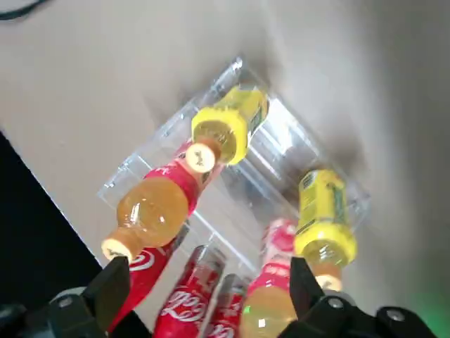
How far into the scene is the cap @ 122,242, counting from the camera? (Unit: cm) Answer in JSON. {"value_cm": 22.0}
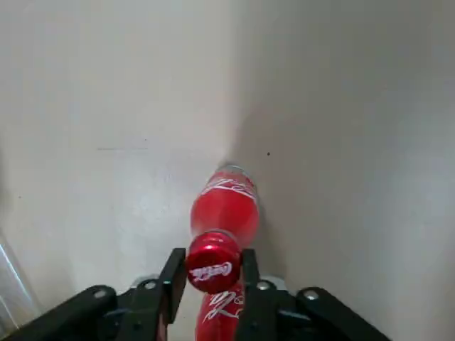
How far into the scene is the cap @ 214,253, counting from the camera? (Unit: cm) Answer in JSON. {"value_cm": 13.2}
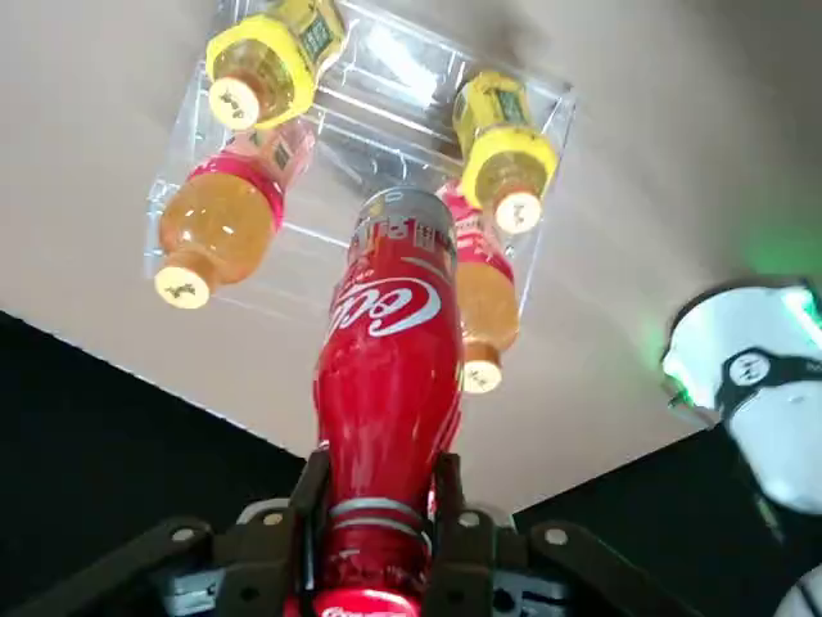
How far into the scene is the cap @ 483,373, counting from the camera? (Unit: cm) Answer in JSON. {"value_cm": 30.3}
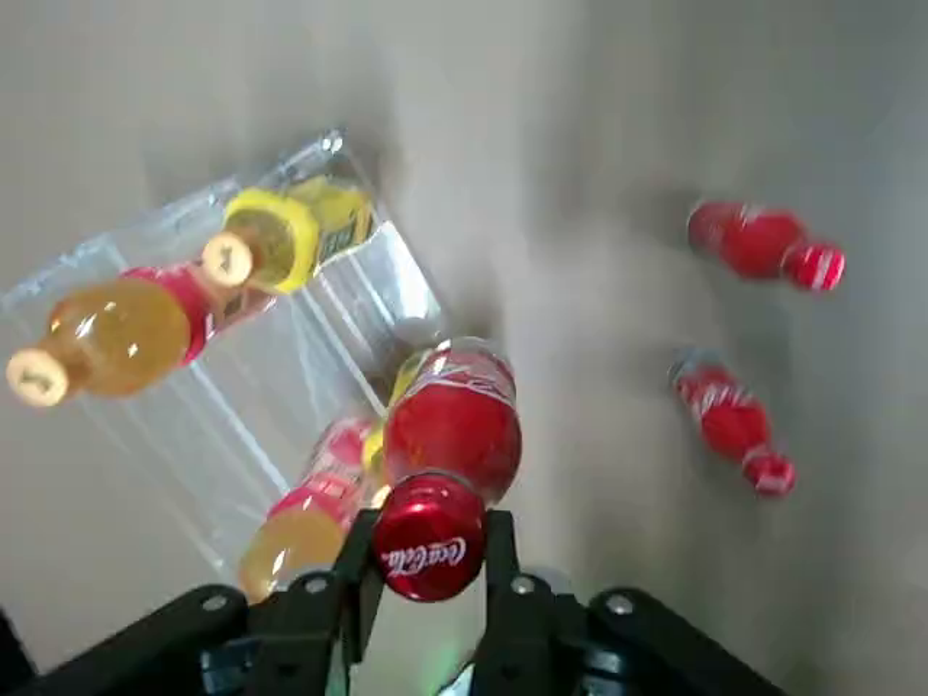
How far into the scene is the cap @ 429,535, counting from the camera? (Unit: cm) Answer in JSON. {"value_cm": 13.2}
